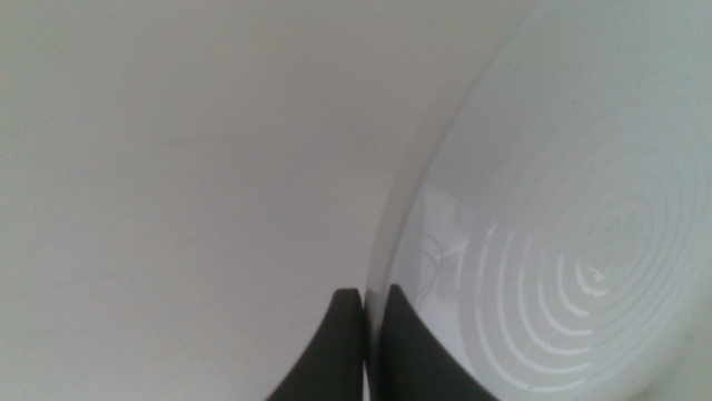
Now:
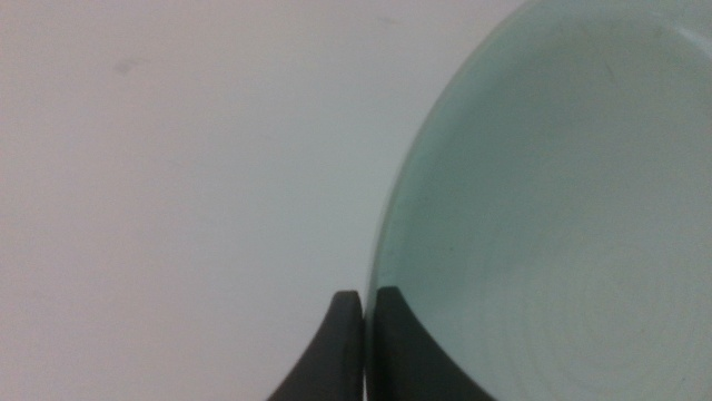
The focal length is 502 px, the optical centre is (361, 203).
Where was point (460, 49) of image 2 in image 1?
out of view
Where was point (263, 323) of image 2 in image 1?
[211, 15]
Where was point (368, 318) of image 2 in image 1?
on the gripper
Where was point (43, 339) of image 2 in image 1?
out of view
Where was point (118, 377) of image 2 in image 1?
[6, 105]
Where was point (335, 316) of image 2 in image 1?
on the gripper
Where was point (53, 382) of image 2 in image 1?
out of view
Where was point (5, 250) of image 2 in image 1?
out of view
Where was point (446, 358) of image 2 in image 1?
on the gripper
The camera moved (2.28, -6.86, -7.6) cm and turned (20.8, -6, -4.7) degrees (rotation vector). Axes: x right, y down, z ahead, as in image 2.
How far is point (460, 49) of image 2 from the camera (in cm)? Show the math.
In image 1: out of view, so can't triangulate
Estimated depth: about 31.8 cm
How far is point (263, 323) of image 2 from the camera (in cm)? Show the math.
In image 1: (211, 15)
Lens distortion: small
Without the rotation = (211, 15) rotated by (-20.8, 6, 4.7) degrees = (282, 199)
Shift in y = 199 - 323 = -124 px
Pixels from centre = 199 - 203 = -4 px
Depth = (focal length * move down - pixels from centre * move ahead) / shift = (502 * (-6.86) - (-4) * (-7.6)) / (-124) = (-3443.72 - 30.4) / (-124) = -3474.12 / (-124) = 28.0 cm
